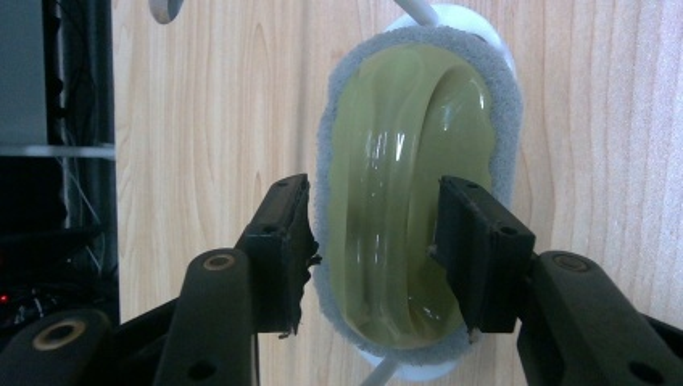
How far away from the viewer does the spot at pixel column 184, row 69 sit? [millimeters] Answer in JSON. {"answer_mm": 273}
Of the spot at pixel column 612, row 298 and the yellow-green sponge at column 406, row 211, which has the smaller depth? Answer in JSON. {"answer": "spot at pixel column 612, row 298"}
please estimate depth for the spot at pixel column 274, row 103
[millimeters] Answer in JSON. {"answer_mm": 227}
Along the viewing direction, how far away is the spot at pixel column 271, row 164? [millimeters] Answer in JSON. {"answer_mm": 233}
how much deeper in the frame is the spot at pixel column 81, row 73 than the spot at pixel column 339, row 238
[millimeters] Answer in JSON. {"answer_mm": 1316}
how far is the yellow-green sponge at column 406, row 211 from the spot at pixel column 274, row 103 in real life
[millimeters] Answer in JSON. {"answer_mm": 156}
